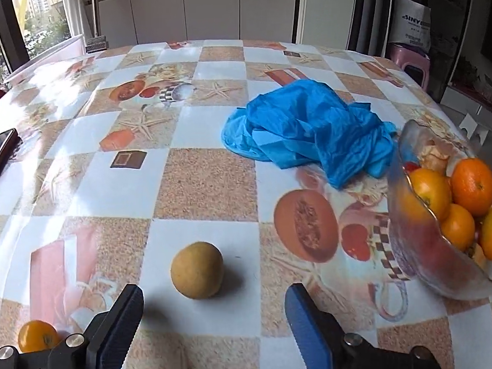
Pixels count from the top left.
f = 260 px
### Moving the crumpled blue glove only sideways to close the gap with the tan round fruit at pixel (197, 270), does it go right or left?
Left

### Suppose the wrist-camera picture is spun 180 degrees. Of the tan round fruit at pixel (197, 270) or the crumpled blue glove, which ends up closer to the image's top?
The tan round fruit

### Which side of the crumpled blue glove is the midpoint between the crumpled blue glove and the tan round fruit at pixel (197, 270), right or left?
Left

